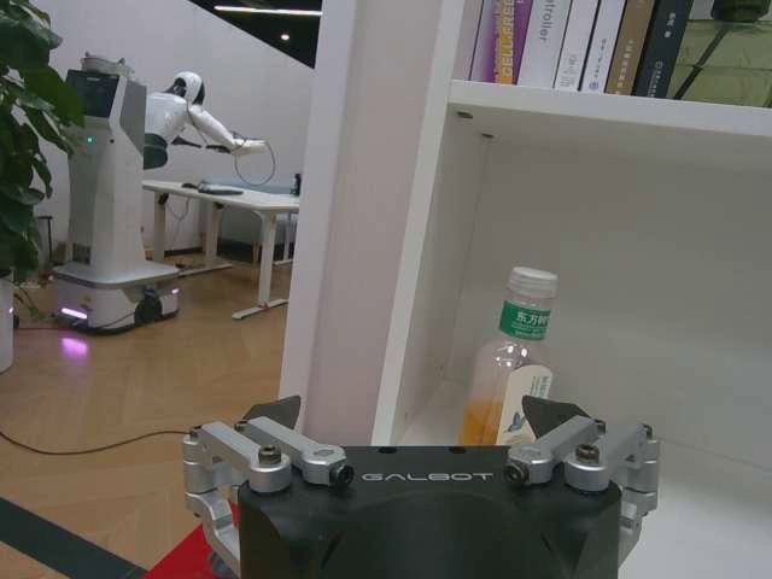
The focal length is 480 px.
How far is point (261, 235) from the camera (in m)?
4.445
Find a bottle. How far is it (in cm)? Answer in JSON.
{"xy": [510, 370], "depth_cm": 40.5}
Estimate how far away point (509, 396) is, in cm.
40.8
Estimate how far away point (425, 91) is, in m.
0.627
